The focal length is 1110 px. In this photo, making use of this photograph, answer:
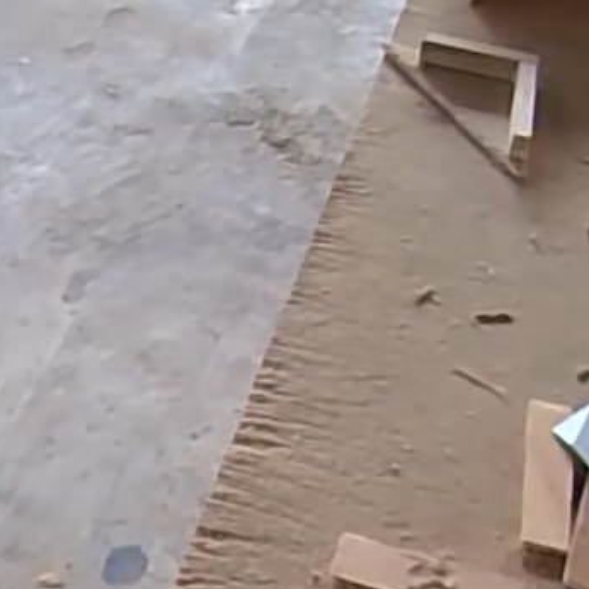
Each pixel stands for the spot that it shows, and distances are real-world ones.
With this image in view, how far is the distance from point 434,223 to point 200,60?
1.388 metres

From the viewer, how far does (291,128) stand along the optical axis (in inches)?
69.96

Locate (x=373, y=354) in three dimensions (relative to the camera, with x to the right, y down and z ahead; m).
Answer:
(0.037, 0.028, 0.521)

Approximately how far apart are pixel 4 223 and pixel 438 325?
1.174 m

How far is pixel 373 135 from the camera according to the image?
0.624 meters

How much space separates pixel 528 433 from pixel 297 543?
117 mm

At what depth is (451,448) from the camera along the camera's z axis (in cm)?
49.0

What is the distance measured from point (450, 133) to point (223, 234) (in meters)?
1.019

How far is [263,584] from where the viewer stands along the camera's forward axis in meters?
0.442

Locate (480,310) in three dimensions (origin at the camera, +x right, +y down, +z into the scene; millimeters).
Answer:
(92, 8, 543)

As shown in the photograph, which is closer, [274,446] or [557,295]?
[274,446]

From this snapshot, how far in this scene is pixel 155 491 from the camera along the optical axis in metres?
1.351

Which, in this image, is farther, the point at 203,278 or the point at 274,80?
the point at 274,80

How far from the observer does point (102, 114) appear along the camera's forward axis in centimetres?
177.7

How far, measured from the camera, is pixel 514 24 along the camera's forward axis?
711 mm

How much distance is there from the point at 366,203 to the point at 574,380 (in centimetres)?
14.7

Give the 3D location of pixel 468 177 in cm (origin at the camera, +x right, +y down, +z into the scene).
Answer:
(9.7, -6.5, 60.7)

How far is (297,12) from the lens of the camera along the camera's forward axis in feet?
6.670

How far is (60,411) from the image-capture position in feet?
4.636

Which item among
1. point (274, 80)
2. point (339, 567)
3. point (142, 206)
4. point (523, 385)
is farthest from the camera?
point (274, 80)

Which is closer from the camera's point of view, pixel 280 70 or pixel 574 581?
pixel 574 581

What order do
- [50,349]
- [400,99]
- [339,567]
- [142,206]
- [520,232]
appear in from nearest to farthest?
[339,567]
[520,232]
[400,99]
[50,349]
[142,206]

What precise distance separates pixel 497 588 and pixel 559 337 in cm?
14.0
